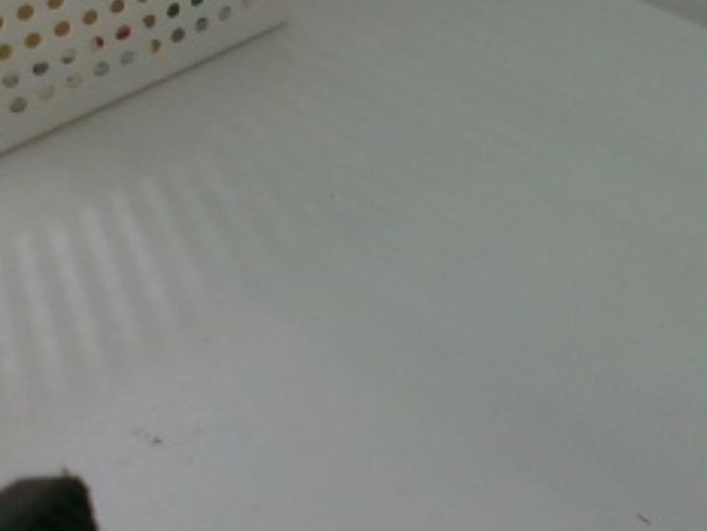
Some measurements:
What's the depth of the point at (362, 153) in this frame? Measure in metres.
0.692 m

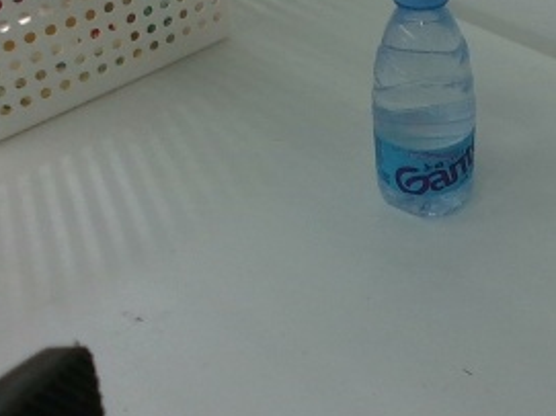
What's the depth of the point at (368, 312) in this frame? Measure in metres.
0.538 m

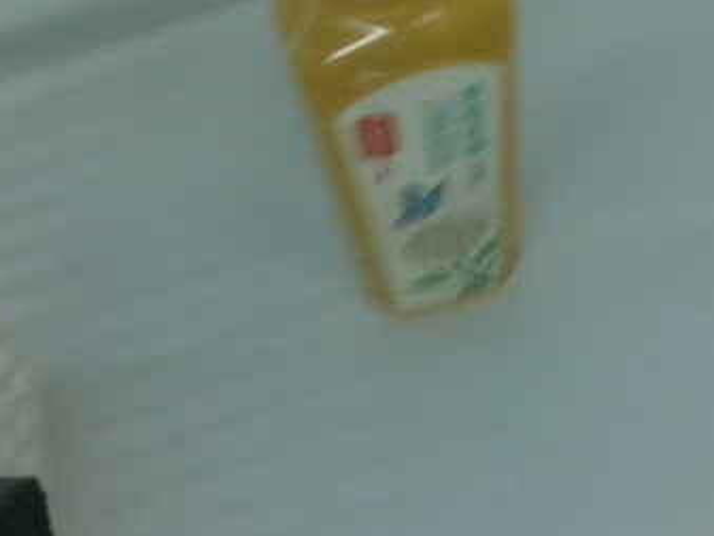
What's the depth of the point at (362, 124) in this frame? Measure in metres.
0.247 m

